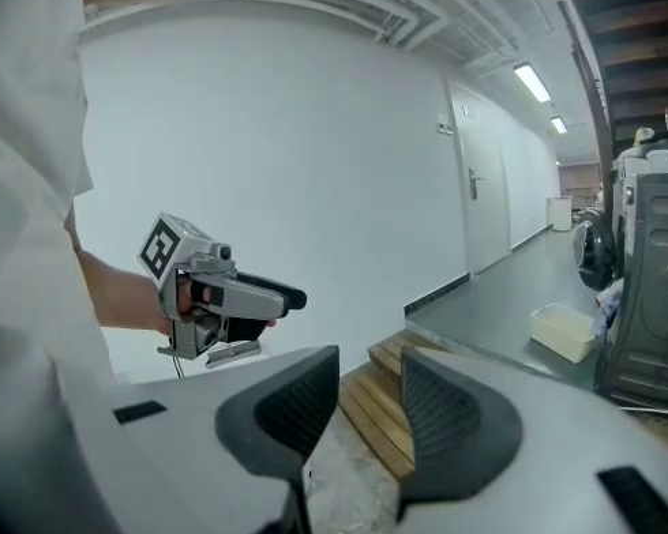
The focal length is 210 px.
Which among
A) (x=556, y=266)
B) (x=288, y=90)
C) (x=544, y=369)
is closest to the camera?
(x=544, y=369)

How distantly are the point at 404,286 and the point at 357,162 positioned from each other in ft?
3.017

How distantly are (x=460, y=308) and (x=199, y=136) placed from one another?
6.494ft

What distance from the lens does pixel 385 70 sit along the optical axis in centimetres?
112.1

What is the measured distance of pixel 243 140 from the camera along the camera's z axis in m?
0.937

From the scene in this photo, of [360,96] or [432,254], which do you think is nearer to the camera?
[360,96]

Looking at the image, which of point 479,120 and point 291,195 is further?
point 479,120

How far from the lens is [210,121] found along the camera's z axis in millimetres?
860

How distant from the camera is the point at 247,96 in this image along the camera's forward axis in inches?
35.10

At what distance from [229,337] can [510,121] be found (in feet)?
12.831

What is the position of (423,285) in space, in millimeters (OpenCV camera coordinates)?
(698, 155, 1515)

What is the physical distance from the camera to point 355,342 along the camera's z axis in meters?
1.338

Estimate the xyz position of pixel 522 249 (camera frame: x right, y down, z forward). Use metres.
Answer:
(2.695, -0.196, 2.193)

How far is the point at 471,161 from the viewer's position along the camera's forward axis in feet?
5.238

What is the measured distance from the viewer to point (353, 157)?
115.3 cm

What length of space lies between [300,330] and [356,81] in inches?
65.03

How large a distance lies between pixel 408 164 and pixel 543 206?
379.6 cm

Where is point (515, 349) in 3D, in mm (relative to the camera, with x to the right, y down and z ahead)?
(942, 474, 803)

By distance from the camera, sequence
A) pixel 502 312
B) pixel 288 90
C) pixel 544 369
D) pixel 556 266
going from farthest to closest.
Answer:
pixel 556 266 > pixel 502 312 > pixel 288 90 > pixel 544 369

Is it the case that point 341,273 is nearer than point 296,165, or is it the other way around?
point 296,165

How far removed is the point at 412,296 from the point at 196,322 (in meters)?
1.474

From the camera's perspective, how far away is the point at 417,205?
4.551ft

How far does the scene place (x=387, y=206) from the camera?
1.291 metres
